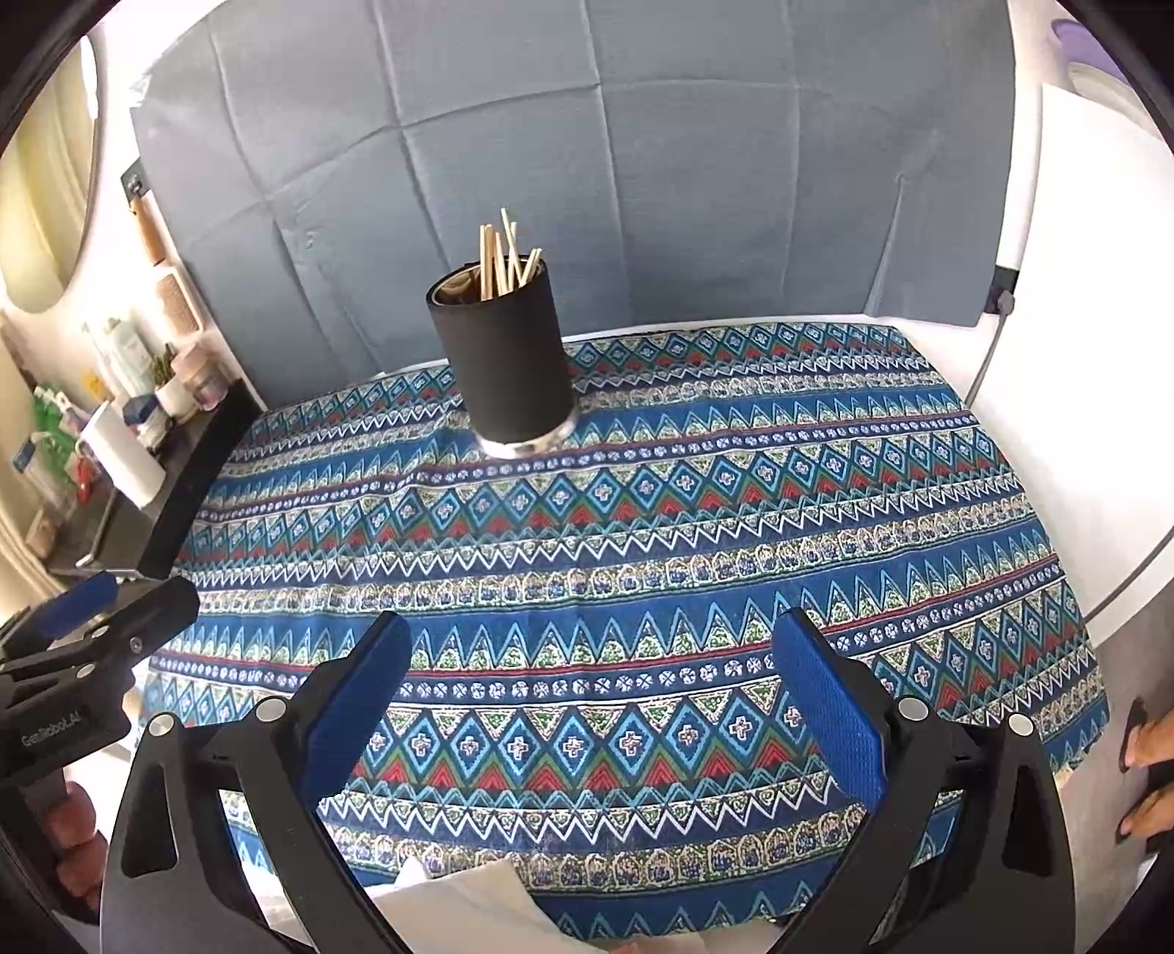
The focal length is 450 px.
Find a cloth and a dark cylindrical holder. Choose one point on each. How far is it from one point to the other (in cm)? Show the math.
Cloth: at (593, 720), depth ≈ 27.1 cm
Dark cylindrical holder: at (503, 346), depth ≈ 35.5 cm
Offset across the image ≈ 27.9 cm
Depth offset = 35.5 - 27.1 = 8.4 cm
Distance = √(offset across the image² + depth offset²) = √(27.9² + 8.4²) = 29.1 cm
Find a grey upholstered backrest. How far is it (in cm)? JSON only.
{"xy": [690, 157], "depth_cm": 37.6}
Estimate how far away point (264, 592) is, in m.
0.368
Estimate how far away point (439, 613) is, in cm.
33.9
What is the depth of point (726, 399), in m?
0.456
